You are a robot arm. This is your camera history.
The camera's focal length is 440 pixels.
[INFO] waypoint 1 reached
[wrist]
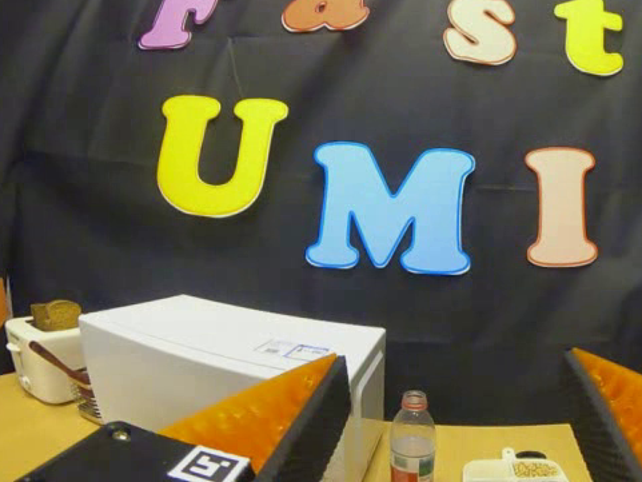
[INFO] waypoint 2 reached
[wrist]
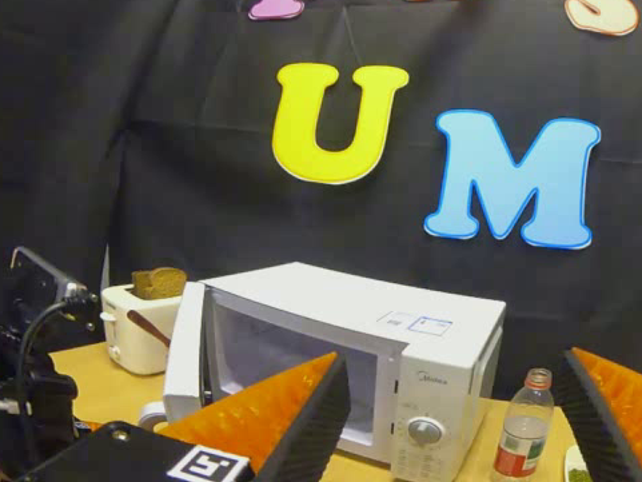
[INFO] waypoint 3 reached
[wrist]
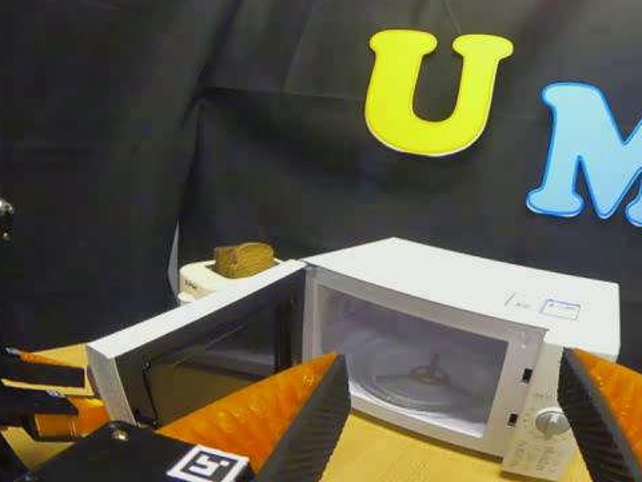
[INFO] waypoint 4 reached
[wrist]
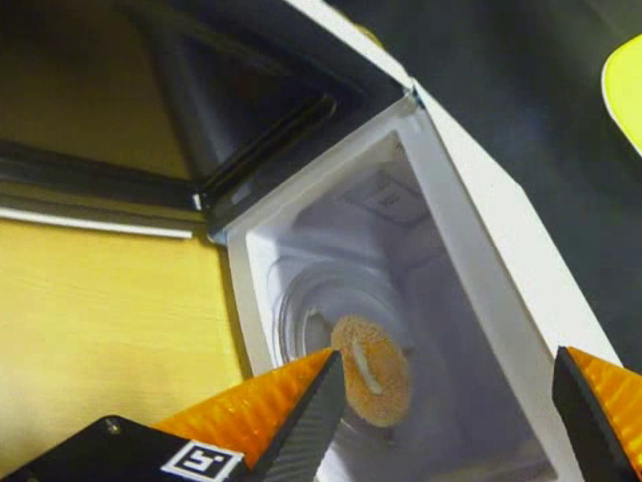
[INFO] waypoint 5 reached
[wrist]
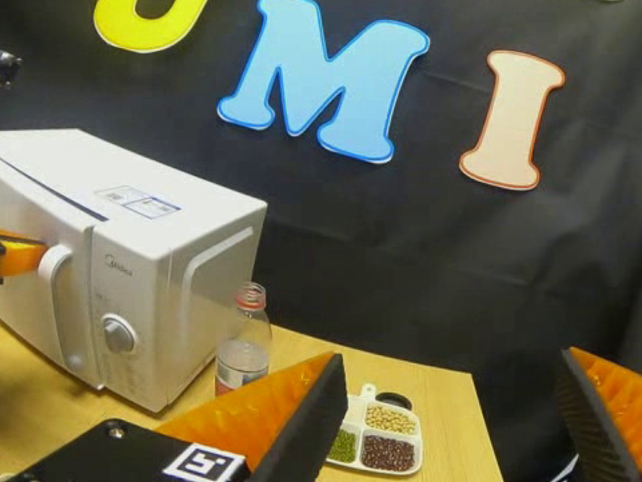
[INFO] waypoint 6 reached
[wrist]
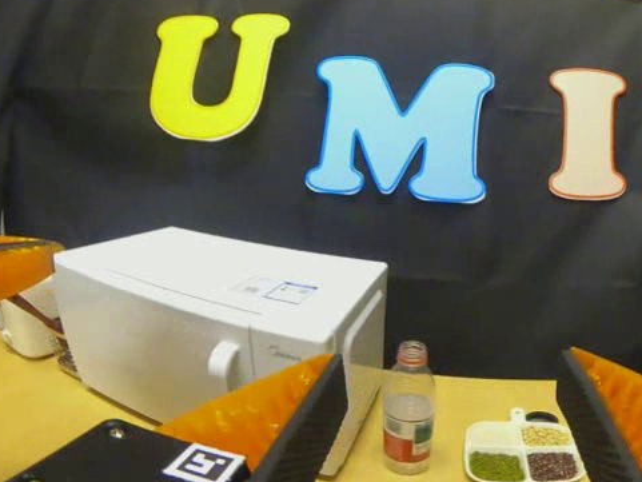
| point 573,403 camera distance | 111 mm |
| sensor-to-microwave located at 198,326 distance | 438 mm |
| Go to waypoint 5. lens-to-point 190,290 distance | 473 mm |
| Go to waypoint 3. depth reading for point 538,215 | 795 mm |
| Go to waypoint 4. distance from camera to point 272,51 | 215 mm |
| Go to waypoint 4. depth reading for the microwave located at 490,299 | 215 mm |
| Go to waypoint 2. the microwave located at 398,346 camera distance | 476 mm |
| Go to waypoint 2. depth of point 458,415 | 432 mm |
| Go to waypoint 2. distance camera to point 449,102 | 879 mm |
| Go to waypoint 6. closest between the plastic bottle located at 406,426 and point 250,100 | the plastic bottle located at 406,426 |
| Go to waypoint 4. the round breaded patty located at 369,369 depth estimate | 354 mm |
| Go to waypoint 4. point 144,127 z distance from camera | 263 mm |
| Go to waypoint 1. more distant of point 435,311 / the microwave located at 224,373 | point 435,311 |
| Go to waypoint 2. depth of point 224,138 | 1100 mm |
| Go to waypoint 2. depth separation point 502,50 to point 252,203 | 270 mm |
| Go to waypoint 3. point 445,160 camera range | 888 mm |
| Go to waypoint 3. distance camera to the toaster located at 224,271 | 691 mm |
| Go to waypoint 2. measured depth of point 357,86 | 963 mm |
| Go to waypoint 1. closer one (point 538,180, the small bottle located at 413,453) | the small bottle located at 413,453 |
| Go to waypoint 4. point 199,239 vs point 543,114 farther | point 543,114 |
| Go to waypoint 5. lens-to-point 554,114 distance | 718 mm |
